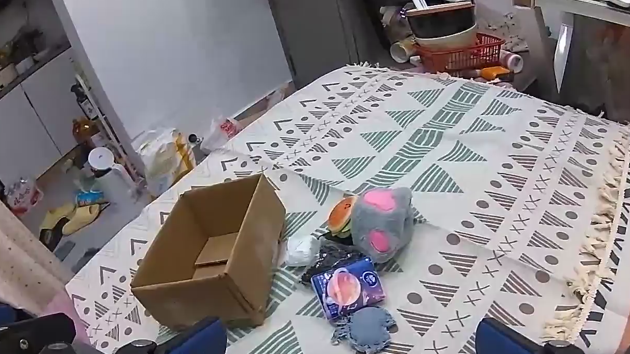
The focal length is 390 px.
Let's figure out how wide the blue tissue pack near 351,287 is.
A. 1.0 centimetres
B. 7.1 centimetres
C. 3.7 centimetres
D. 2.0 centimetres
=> B
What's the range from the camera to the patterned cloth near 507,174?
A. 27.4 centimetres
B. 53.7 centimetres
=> B
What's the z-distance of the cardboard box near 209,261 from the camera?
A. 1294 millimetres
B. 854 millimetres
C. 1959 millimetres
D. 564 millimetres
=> D
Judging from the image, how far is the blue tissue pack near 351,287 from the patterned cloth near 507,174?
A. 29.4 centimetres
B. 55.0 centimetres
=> A
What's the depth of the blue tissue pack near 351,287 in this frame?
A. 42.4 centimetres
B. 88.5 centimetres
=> A
